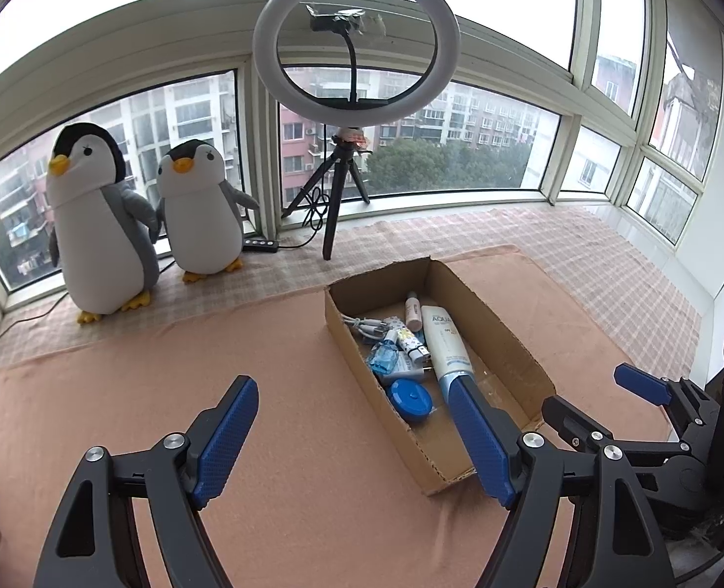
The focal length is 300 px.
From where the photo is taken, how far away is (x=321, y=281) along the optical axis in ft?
1.491

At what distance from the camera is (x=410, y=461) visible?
24.6cm

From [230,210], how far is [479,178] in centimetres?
63.7

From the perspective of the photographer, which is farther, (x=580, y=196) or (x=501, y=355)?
(x=580, y=196)

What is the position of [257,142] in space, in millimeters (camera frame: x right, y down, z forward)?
(-159, -233, 405)

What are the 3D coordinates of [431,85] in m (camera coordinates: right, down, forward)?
(0.093, -0.275, 0.325)

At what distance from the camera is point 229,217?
40.7 cm

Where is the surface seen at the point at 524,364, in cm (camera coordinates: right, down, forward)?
(18.4, 7.9, 30.1)

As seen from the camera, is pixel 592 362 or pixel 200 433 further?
pixel 592 362

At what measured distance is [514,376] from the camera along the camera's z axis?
31.4cm

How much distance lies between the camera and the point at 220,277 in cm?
44.5

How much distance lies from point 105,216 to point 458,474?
53.0 centimetres

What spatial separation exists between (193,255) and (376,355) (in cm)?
30.8

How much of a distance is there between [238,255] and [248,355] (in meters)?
0.186

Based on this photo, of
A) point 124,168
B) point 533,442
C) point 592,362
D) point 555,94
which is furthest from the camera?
point 555,94

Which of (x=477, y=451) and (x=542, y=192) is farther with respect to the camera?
(x=542, y=192)

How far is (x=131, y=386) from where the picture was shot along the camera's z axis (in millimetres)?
280

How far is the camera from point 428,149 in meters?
0.615

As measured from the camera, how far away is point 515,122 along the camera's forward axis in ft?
2.125

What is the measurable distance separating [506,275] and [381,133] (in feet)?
1.201

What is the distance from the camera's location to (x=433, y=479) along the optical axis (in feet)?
0.691

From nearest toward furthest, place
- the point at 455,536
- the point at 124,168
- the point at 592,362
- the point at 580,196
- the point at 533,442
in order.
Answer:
the point at 533,442, the point at 455,536, the point at 124,168, the point at 592,362, the point at 580,196

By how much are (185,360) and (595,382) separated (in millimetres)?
570
